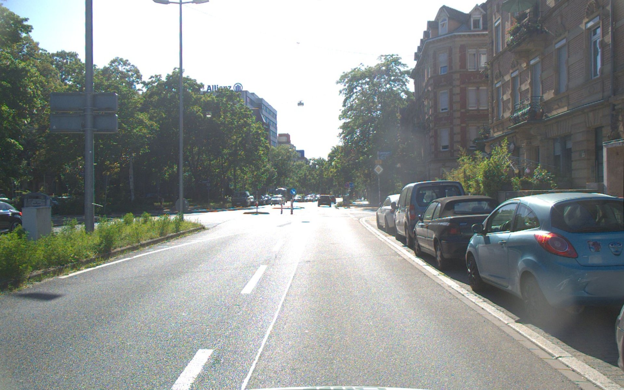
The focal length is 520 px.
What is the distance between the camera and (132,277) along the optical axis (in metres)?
9.46

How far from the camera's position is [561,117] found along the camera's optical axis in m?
22.5

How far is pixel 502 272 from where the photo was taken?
292 inches

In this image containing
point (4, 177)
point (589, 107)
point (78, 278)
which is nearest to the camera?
point (78, 278)

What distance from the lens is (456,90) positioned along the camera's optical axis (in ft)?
163

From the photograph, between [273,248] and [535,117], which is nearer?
[273,248]

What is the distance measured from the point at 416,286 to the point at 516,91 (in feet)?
73.6

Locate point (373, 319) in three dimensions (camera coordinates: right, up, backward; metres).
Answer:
(0.72, -1.54, -6.65)

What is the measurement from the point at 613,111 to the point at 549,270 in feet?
48.4

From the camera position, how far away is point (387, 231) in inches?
811

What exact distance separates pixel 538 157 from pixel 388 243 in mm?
13165

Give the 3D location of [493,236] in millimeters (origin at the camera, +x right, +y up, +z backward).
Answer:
(2616, -635, -7794)

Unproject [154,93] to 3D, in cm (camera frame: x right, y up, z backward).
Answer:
(-1868, 1072, -6018)

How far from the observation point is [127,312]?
668cm

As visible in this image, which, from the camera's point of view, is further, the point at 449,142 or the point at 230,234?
the point at 449,142

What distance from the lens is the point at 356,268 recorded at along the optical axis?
11.0m

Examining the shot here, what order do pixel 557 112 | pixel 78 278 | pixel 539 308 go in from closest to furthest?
1. pixel 539 308
2. pixel 78 278
3. pixel 557 112

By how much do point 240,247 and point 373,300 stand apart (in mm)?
7878

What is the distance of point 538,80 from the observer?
25352mm

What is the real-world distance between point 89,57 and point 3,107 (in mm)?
22773

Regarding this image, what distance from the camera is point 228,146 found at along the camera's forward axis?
6694 centimetres

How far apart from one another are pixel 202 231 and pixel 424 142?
1637 inches
